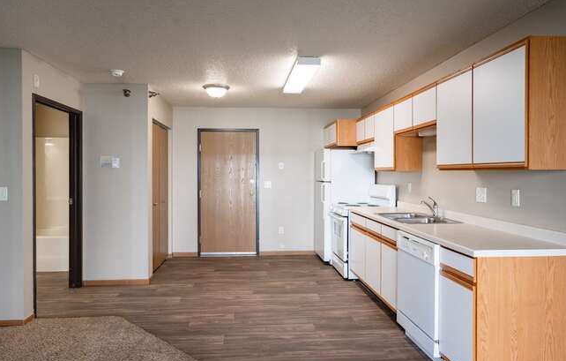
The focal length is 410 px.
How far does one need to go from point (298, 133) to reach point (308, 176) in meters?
0.70

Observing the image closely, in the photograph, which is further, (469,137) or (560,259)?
(469,137)

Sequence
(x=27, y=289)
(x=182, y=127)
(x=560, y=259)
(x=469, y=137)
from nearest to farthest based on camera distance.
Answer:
(x=560, y=259), (x=469, y=137), (x=27, y=289), (x=182, y=127)

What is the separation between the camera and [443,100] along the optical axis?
3.15 m

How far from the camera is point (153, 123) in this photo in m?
5.37

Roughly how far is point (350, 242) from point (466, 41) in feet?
8.39

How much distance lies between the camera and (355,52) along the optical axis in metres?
3.59

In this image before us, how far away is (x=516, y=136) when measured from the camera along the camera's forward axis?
2.33m

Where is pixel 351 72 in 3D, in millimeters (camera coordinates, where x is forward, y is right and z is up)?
(4297, 724, 1139)

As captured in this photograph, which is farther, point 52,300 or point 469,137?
point 52,300

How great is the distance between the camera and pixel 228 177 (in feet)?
21.4

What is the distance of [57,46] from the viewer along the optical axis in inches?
134

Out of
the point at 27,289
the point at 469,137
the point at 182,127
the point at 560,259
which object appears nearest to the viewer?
the point at 560,259

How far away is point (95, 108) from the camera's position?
15.6 feet

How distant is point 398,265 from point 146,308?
243 cm

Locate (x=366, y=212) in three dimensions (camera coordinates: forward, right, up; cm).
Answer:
(433, 89, -34)

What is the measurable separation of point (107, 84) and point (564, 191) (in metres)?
4.60

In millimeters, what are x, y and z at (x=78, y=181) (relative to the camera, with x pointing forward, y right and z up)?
(4695, -2365, -11)

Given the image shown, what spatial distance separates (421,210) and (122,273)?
351 cm

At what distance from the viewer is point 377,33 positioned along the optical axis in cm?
311

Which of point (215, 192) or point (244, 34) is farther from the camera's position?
point (215, 192)

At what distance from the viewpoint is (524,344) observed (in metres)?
2.24

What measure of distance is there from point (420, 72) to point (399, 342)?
270 centimetres
